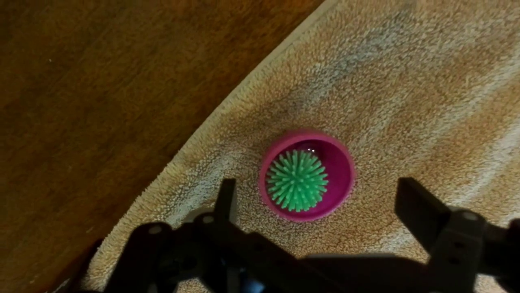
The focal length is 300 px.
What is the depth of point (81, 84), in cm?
18.1
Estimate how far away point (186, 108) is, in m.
0.194
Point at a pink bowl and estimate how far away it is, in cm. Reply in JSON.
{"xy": [340, 175], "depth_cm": 18.6}
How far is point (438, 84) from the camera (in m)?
0.199
